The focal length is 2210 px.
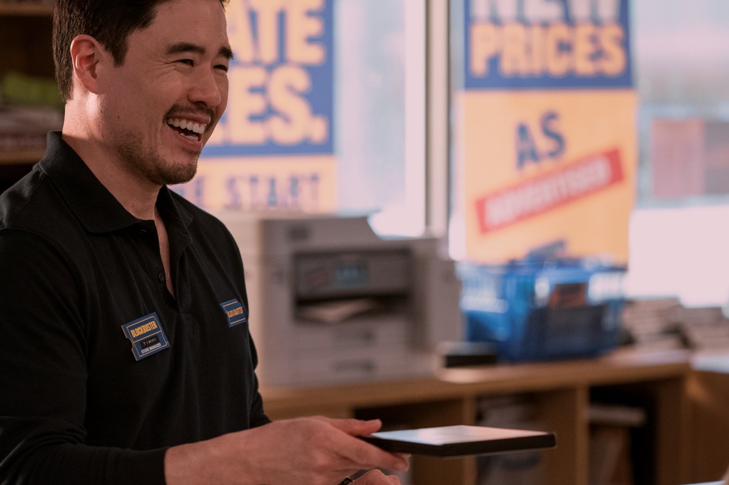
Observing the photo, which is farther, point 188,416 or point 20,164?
point 20,164

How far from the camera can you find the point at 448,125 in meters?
7.61

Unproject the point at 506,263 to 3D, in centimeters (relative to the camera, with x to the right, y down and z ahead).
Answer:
(45, 7, 698)

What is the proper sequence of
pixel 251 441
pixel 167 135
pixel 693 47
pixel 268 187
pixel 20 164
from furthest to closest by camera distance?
pixel 693 47 → pixel 268 187 → pixel 20 164 → pixel 167 135 → pixel 251 441

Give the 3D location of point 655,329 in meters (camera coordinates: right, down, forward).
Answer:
(1.00, 0.30, 7.61)

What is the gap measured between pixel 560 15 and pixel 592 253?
870mm

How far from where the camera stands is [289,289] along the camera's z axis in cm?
596

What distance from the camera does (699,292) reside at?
340 inches

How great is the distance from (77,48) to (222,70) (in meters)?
0.29

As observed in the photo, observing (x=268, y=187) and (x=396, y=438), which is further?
(x=268, y=187)

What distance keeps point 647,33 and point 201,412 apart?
5512mm

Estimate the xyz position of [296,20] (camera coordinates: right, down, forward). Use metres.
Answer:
(-0.22, -0.73, 7.23)

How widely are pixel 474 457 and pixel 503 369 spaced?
307 mm

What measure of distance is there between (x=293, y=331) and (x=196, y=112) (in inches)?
113

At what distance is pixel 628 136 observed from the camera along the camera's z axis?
8.18m

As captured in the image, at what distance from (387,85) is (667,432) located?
4.97ft

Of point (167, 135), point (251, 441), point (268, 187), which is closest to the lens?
point (251, 441)

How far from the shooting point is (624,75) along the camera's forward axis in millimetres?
8153

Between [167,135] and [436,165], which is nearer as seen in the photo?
[167,135]

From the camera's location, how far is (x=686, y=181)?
8.51m

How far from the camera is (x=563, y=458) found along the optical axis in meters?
6.67

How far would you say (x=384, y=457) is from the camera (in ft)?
8.66

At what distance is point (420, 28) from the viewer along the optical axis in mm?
7557
